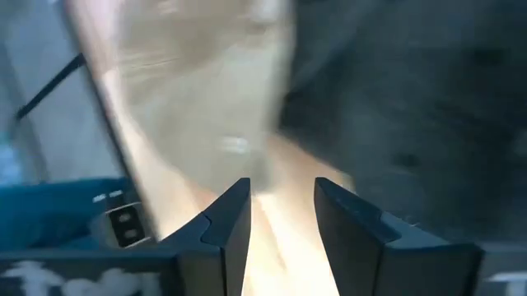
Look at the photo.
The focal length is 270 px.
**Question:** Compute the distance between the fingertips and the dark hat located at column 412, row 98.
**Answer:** 14.7 centimeters

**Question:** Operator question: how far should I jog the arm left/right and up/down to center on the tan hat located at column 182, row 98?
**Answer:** Left: 9.7 centimeters; up: 0.6 centimeters

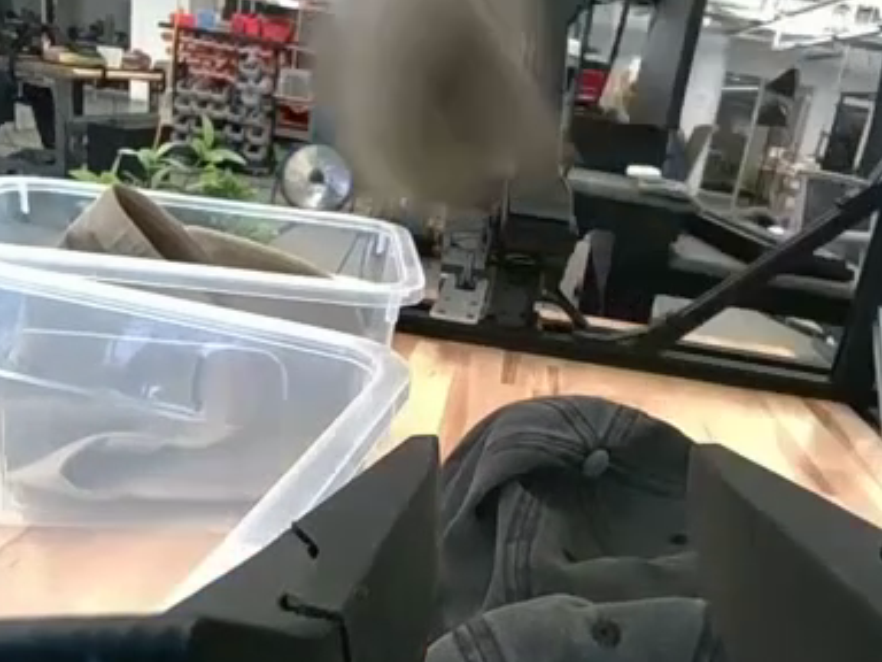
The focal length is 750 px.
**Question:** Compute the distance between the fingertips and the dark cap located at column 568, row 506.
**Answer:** 27.8 centimeters

